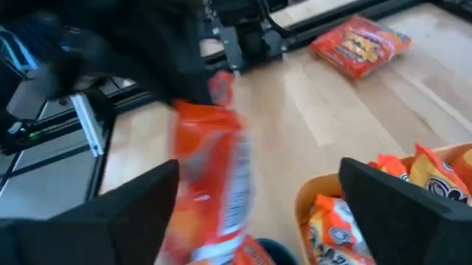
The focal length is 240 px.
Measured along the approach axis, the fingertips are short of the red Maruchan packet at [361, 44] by 35 cm.
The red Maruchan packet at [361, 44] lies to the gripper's right.
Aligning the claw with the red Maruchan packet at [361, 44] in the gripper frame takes 21 cm to the right and 5 cm up.
